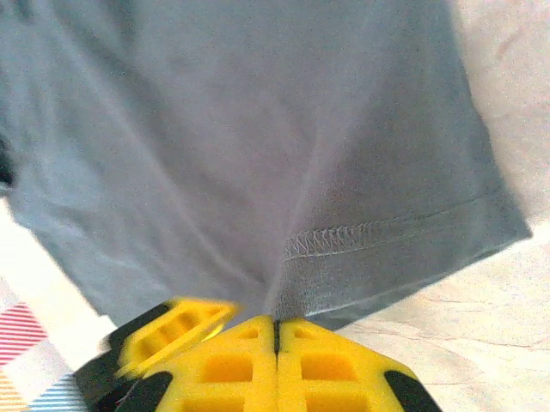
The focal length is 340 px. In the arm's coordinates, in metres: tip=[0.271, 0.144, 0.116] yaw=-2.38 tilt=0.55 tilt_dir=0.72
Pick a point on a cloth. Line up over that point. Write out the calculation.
Cloth: at (284, 158)
Going straight down, the gripper lands at: (376, 207)
Error right in the image ≈ -0.058 m
Error up in the image ≈ 0.014 m
Image right, in the arm's axes = (cos(yaw), sin(yaw)) = (cos(-2.38), sin(-2.38)) = (-0.724, -0.690)
Image up, in the arm's axes = (-sin(yaw), cos(yaw)) = (0.690, -0.724)
Move = error right × image right + error up × image up = -0.058 × (-0.724, -0.690) + 0.014 × (0.690, -0.724) = (0.052, 0.030) m
Target = tip + move = (0.271, 0.144) + (0.052, 0.030) = (0.323, 0.174) m
Distance to move = √(0.052² + 0.030²) = 0.060 m
Already lined up (within 0.02 m)? 0.060 ≥ 0.02, so no
